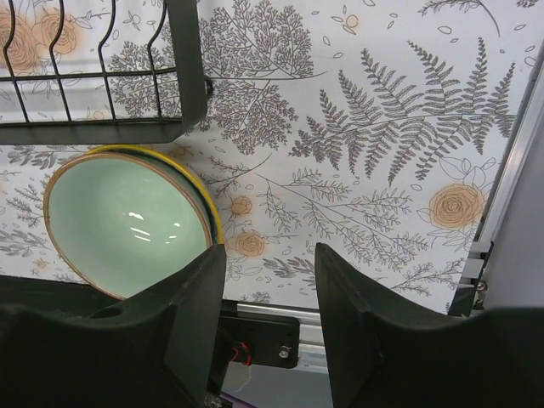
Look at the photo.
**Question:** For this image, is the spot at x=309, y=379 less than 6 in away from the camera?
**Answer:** no

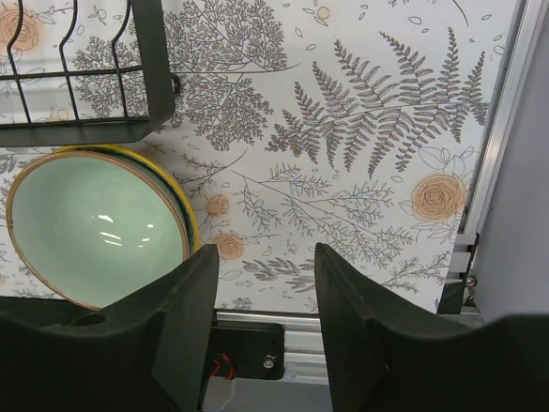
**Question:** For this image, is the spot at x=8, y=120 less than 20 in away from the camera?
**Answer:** yes

